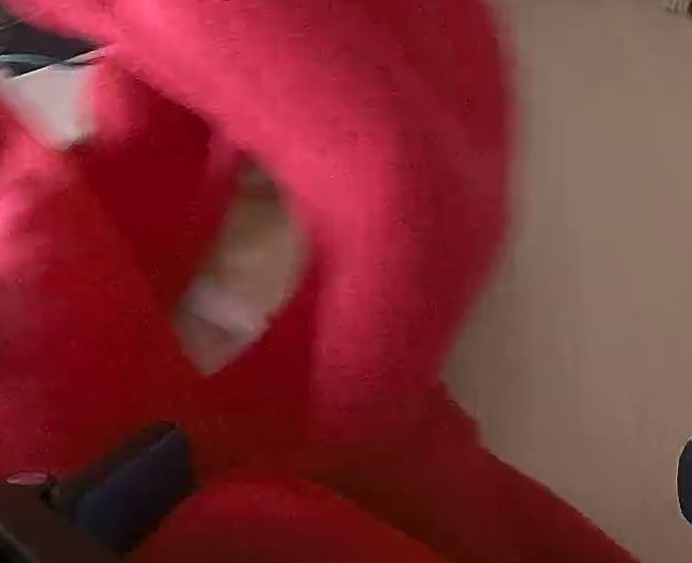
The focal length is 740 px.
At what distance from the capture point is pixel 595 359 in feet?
0.669

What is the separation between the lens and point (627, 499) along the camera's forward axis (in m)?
0.173

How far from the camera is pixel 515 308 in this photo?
221mm

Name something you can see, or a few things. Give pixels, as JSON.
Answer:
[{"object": "garment", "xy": [243, 66]}]

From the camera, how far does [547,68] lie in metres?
0.301

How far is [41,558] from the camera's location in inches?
2.89

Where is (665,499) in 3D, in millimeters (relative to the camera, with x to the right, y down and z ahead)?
(77, 54, 171)

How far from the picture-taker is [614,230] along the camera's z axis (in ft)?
0.773

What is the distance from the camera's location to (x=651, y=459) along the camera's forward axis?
0.179 meters

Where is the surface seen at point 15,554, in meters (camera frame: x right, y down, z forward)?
(-0.037, 0.030, 0.076)

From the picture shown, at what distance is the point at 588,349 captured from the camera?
206 mm
